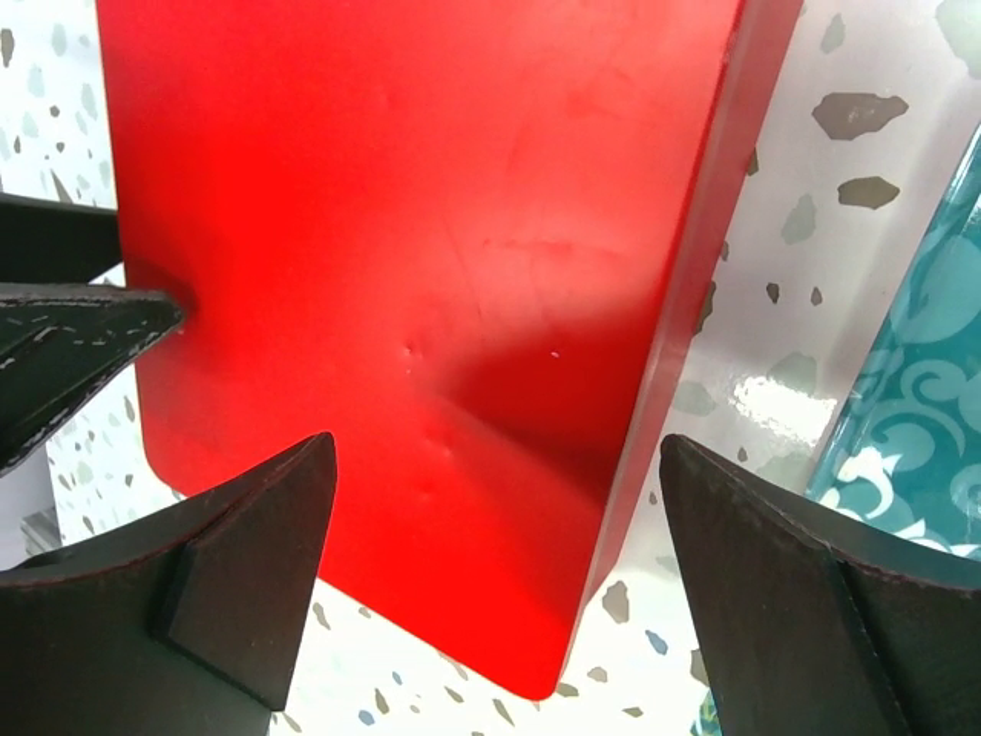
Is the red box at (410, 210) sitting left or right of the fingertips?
left
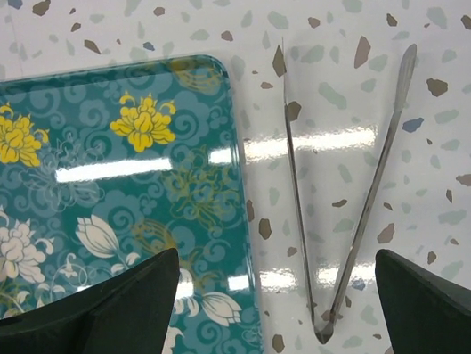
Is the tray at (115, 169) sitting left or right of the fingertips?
left
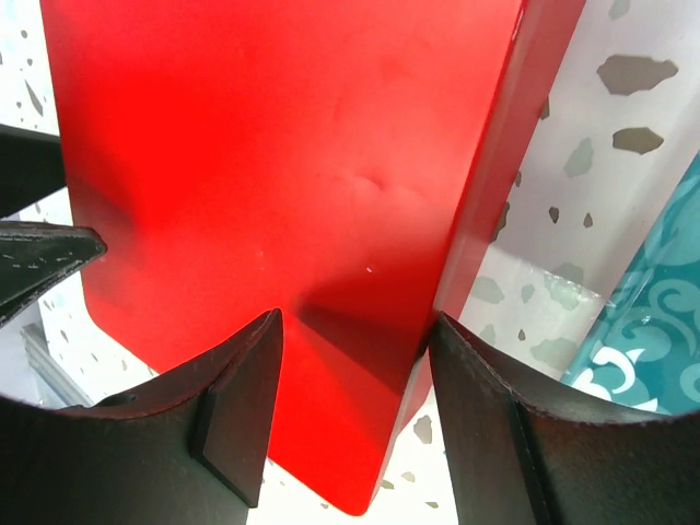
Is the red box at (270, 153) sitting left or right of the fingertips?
left
